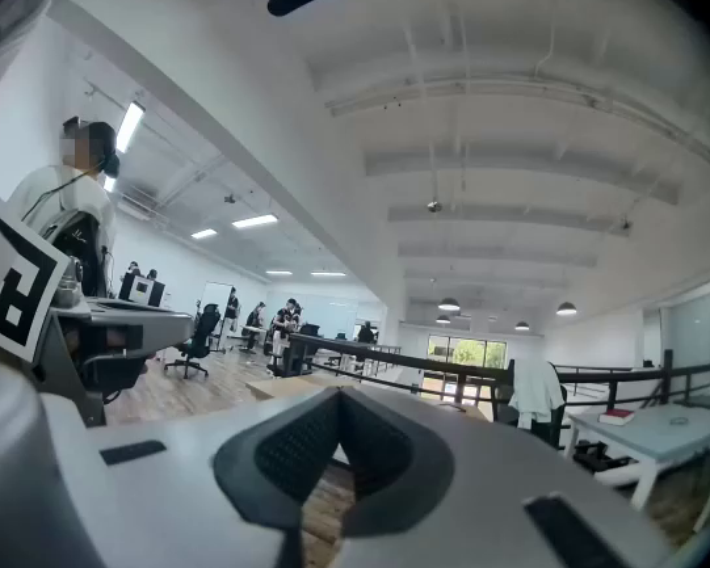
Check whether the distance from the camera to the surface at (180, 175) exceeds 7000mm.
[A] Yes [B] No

B

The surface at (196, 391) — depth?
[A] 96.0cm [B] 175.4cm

B

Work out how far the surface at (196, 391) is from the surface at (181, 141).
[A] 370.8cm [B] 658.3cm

A

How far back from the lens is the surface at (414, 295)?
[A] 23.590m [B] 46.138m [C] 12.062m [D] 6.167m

D

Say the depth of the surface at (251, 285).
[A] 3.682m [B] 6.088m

B

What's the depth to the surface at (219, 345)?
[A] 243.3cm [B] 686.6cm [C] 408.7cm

C

